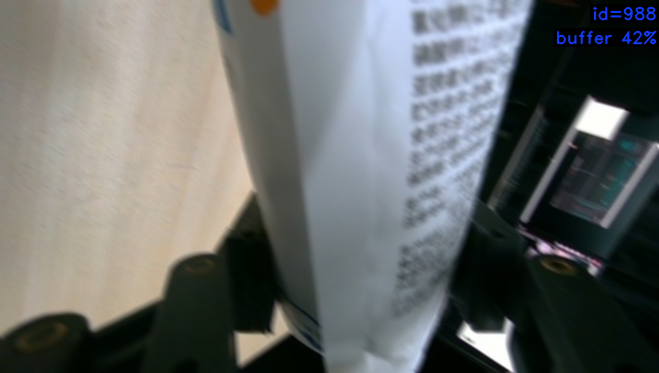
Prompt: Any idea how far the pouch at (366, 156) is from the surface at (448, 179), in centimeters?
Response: ~1.9cm.

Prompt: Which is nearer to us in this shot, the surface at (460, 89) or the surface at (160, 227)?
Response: The surface at (460, 89).

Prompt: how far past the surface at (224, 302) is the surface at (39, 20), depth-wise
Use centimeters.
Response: ~7.1cm.

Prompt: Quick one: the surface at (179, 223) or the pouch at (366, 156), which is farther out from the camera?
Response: The surface at (179, 223).

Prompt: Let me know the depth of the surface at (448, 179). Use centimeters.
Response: ~6.0cm.

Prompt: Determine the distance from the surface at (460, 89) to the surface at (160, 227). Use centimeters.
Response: ~22.0cm.

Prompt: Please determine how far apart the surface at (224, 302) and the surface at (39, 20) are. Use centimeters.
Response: ~14.6cm.

